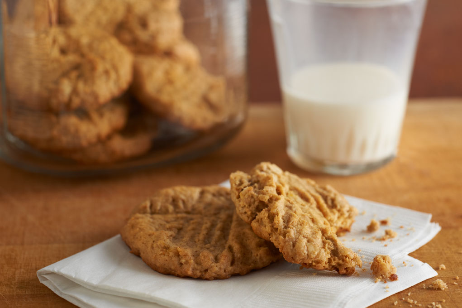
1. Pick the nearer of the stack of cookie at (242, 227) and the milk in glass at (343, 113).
The stack of cookie.
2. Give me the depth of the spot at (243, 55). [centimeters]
51.3 centimeters.
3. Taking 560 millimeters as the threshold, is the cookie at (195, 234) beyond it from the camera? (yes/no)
No.
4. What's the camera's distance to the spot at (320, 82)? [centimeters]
47.9 centimeters.
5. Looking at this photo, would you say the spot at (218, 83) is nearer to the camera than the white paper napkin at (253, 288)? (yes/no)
No.
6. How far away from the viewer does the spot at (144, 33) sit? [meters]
0.455 meters.
